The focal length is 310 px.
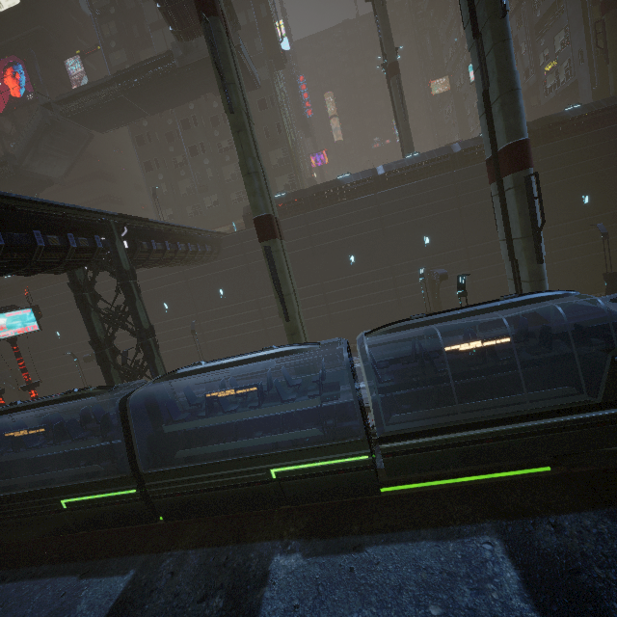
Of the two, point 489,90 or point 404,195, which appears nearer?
point 489,90

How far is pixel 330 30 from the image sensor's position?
7550 cm

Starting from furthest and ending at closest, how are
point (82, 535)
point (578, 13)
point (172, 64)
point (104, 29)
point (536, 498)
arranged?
point (104, 29)
point (578, 13)
point (172, 64)
point (82, 535)
point (536, 498)

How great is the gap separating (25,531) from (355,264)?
24.2m

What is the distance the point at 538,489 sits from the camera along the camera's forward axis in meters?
9.92

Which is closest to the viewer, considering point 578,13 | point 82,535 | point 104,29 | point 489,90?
point 489,90

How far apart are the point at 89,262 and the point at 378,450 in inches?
588

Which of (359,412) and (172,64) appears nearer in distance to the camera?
(359,412)

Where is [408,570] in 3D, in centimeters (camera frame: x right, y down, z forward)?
(275, 721, 849)

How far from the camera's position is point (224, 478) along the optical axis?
10.5 metres

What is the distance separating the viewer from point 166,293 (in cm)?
2866

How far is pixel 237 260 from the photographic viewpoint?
1073 inches

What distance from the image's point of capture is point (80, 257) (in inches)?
521

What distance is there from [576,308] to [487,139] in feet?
52.5

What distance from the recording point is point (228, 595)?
29.8 ft

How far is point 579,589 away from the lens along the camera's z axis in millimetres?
7129

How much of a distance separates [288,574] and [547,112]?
2159 inches

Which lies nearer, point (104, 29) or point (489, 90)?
point (489, 90)

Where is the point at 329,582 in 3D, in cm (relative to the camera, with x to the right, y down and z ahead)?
(58, 773, 870)

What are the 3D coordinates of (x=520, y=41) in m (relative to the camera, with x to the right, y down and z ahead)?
(26.22, -33.02, 38.22)

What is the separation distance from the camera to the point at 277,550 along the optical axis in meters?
10.1

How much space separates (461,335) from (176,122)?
37.1 metres

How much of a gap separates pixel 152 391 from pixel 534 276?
52.3 feet
